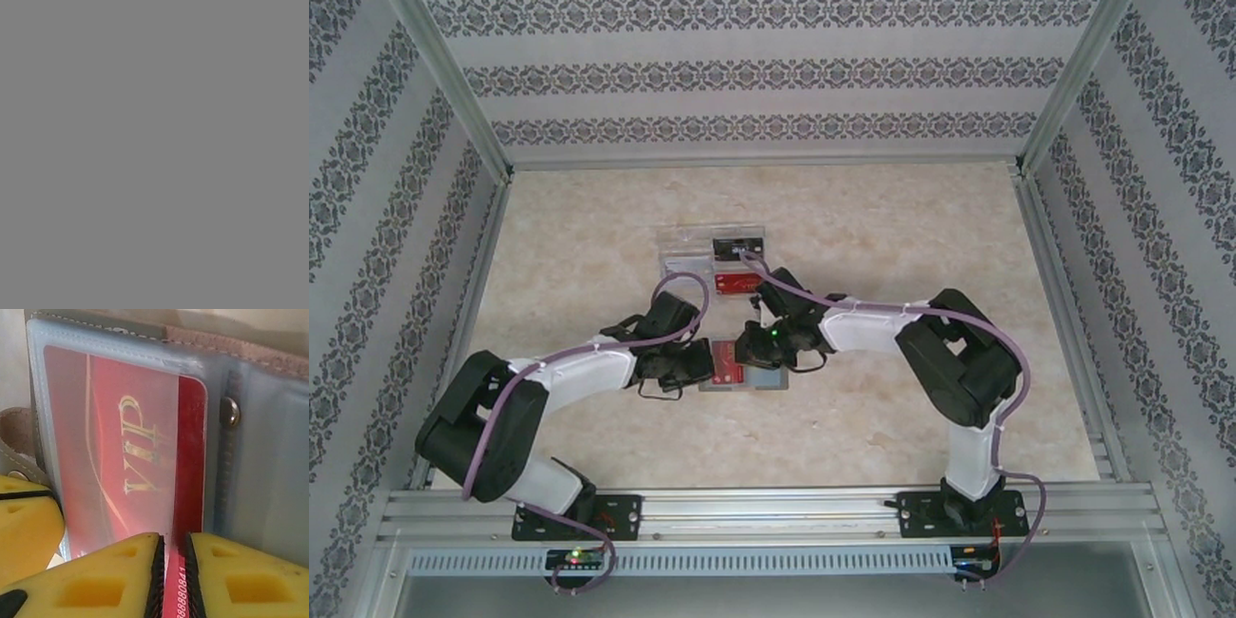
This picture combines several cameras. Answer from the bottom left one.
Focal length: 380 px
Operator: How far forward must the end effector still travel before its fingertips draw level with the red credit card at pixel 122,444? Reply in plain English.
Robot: Ignoring sideways offset, the red credit card at pixel 122,444 is ahead of the fingertips along the gripper's axis by 1.5 cm.
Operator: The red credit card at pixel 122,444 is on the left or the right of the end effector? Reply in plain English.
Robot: Relative to the gripper, the red credit card at pixel 122,444 is on the left.
